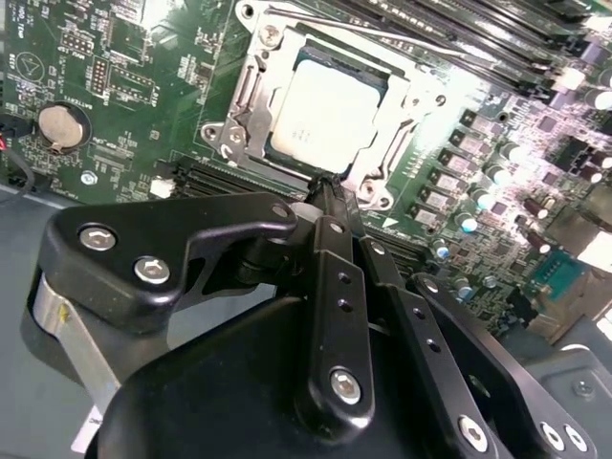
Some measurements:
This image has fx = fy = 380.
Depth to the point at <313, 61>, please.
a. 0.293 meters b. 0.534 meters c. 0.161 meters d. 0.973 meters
c.
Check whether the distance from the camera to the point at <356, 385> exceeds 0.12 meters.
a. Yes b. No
b.
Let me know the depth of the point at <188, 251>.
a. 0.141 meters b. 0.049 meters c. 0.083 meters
c.
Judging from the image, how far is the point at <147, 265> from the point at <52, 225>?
0.019 meters
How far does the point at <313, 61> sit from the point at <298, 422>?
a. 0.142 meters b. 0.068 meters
a.
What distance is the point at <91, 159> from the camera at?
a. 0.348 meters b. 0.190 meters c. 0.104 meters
b.
